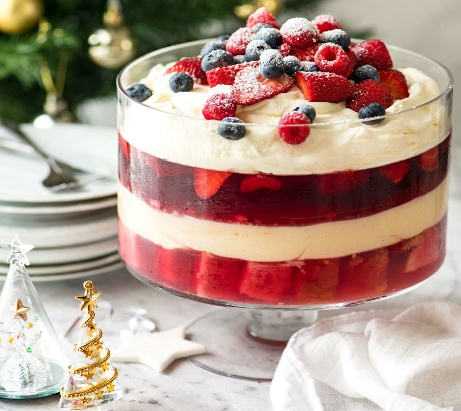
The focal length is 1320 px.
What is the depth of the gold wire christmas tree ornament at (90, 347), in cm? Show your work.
Opposite edges: (90, 280), (69, 410)
Physical span ≈ 8.1 cm
Span in pixels = √((90 - 69)² + (410 - 280)²) = 132 px
Depth = focal length · physical span / span in pixels = 1320 · 8.1 / 132 = 81.0 cm
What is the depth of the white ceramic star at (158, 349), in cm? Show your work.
Opposite edges: (111, 354), (204, 346)
Physical span ≈ 6.5 cm
Span in pixels = √((204 - 111)² + (354 - 346)²) = 93 px
Depth = focal length · physical span / span in pixels = 1320 · 6.5 / 93 = 92.3 cm
